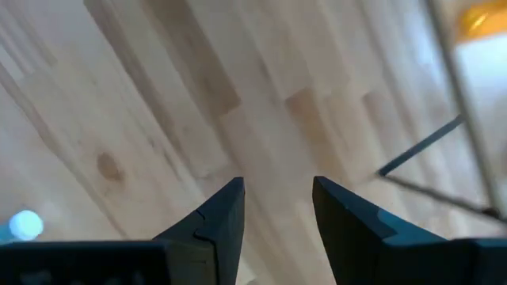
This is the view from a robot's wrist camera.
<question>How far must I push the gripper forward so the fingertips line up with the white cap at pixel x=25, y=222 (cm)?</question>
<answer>9.9</answer>
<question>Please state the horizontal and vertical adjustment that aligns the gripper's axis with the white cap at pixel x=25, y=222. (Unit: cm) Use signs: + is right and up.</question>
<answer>-22.8, -9.7</answer>
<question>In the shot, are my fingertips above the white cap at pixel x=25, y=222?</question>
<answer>yes</answer>
